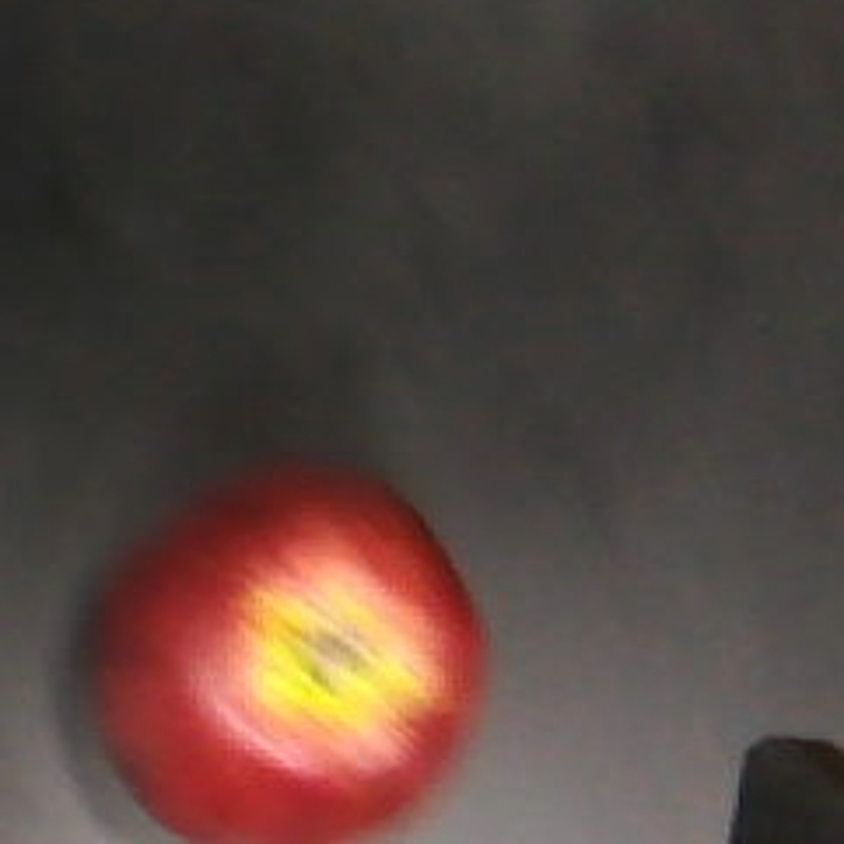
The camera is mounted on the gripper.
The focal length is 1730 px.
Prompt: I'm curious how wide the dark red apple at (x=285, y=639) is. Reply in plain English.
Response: A gripper closing on the dark red apple at (x=285, y=639) needs an opening of about 73 mm.

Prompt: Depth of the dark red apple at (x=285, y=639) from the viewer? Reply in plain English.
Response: The dark red apple at (x=285, y=639) appears at a camera distance of 306 mm.

